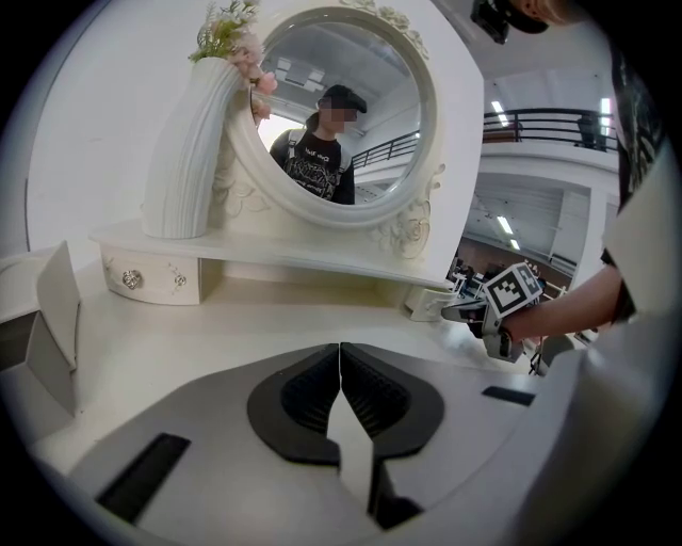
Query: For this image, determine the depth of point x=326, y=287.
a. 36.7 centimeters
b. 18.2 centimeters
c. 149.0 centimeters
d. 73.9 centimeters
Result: a
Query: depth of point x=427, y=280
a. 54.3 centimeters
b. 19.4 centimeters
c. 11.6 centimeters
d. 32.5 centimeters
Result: d
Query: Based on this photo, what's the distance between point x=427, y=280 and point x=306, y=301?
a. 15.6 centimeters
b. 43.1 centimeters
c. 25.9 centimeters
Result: c
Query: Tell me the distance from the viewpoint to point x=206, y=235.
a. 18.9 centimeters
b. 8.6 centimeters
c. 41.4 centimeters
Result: a
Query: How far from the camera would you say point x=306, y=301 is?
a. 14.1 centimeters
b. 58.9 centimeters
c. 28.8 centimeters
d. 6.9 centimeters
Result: c
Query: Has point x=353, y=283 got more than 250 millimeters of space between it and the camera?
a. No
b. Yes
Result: b
